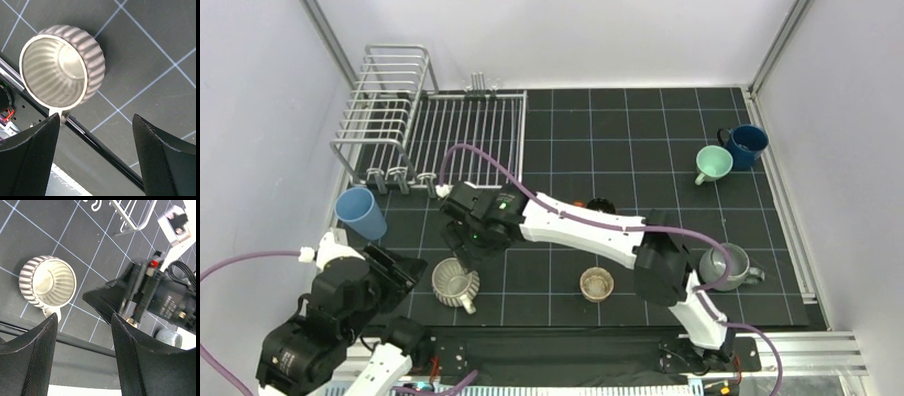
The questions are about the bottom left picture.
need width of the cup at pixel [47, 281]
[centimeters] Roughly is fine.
10 centimeters
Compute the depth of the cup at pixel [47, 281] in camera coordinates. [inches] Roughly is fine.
14 inches
